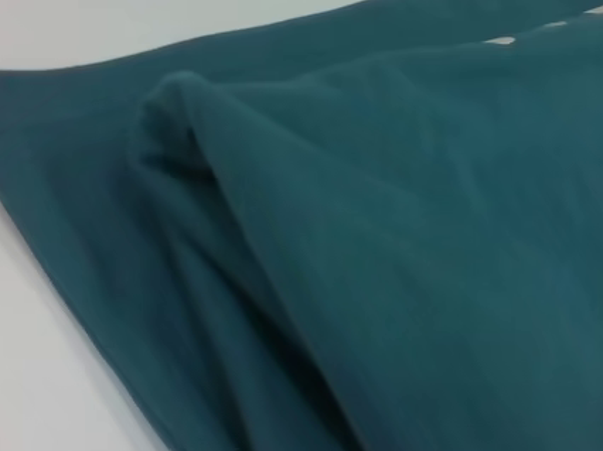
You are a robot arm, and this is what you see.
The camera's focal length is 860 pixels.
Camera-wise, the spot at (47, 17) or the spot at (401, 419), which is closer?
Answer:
spot at (401, 419)
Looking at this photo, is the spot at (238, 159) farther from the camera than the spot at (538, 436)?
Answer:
yes
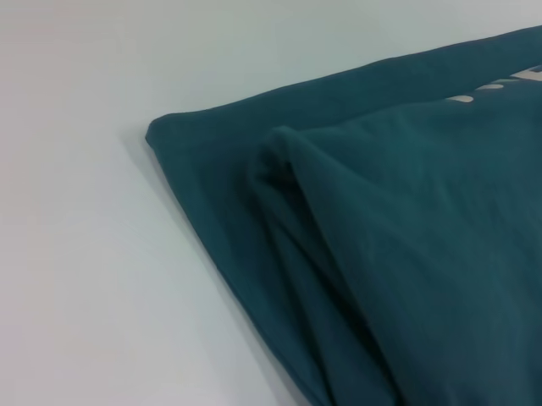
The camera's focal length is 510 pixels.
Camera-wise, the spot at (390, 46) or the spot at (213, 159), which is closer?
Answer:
spot at (213, 159)
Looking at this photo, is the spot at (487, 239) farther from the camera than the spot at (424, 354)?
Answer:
yes
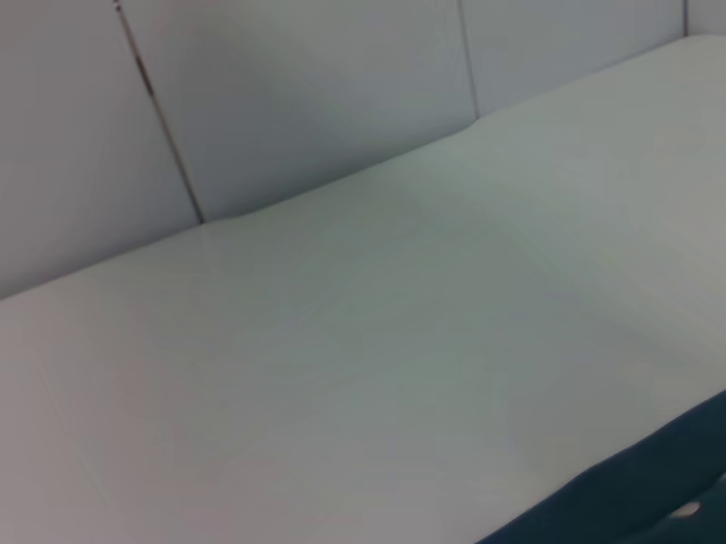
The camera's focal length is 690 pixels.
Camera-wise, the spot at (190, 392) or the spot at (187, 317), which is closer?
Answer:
spot at (190, 392)
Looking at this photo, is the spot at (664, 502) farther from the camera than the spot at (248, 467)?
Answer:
no
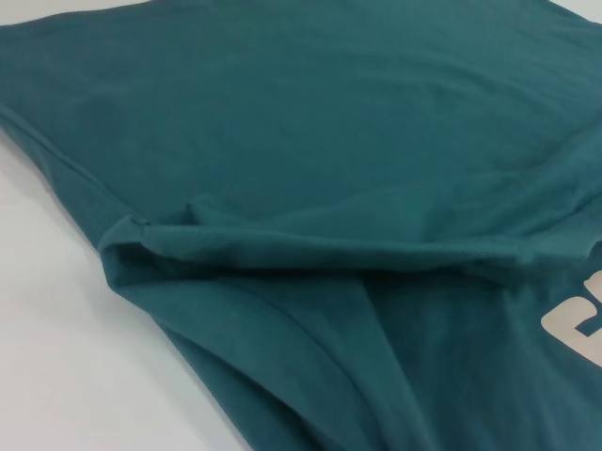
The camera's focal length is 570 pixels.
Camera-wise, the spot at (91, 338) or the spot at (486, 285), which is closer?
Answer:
spot at (91, 338)
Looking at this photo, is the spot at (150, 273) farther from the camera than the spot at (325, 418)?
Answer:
yes
